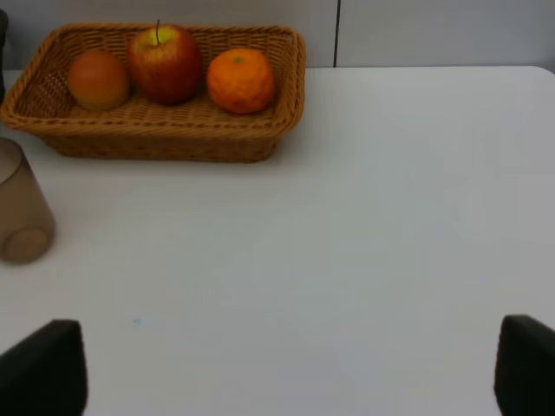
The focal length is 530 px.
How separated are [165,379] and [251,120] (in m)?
0.307

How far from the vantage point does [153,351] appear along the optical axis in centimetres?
41.8

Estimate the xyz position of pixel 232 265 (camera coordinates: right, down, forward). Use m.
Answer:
(-0.042, 0.051, 0.474)

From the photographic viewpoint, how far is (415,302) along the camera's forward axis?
1.478ft

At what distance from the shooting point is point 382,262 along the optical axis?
47.8 centimetres

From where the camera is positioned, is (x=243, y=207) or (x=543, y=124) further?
(x=543, y=124)

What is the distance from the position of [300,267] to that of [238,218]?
8.2 cm

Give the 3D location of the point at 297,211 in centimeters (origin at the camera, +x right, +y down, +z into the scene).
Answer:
(1.7, 0.3, 51.8)

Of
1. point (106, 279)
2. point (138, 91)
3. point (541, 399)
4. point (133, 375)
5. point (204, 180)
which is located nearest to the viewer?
point (541, 399)

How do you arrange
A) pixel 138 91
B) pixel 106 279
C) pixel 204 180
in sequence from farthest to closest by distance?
pixel 138 91 → pixel 204 180 → pixel 106 279

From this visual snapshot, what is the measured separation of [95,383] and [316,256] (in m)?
0.209

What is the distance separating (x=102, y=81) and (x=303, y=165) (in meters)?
0.239

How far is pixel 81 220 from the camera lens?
508 millimetres

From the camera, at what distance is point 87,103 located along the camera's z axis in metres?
0.597

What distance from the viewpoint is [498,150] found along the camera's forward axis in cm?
58.2

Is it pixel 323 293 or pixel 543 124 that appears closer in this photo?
pixel 323 293

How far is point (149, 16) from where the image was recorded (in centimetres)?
63.7

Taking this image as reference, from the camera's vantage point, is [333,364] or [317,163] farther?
[317,163]

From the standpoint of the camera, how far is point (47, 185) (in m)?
0.539

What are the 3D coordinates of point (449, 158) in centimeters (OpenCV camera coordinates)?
(18.4, -5.5, 57.3)

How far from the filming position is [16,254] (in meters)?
0.457

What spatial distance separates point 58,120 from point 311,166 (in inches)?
10.04

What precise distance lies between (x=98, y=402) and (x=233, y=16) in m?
0.455
